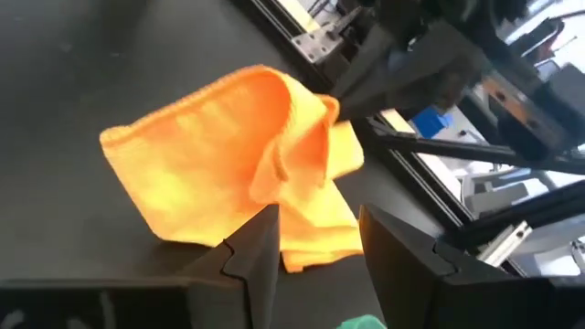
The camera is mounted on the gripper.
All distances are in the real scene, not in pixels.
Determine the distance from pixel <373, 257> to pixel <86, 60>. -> 30.9 cm
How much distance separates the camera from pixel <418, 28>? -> 16.4 cm
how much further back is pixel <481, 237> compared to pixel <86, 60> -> 19.0 cm
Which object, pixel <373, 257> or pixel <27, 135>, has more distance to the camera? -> pixel <27, 135>
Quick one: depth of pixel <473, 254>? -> 47.6 cm
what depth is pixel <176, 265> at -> 23.1 cm
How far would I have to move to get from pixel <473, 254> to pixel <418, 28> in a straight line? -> 44.0 cm
